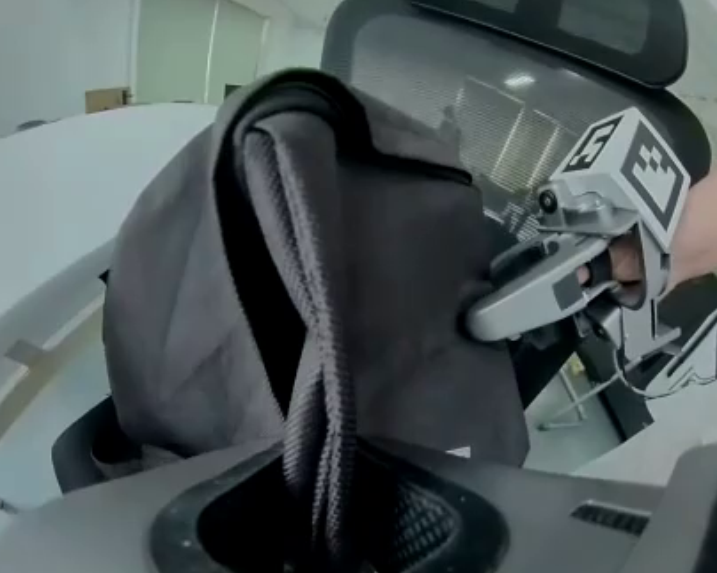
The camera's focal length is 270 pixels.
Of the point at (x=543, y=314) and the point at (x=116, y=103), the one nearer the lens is the point at (x=543, y=314).
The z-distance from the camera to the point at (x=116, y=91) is 73.1 inches.
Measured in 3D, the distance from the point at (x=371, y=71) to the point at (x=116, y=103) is 137.9 inches.
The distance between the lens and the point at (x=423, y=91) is 12.9 inches.
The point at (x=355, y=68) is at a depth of 13.0 inches.
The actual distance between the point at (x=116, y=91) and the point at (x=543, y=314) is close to 151.4 inches.
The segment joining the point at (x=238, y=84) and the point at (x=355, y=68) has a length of 209.8 inches.
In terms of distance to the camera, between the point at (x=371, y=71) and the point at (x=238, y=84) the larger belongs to the point at (x=238, y=84).
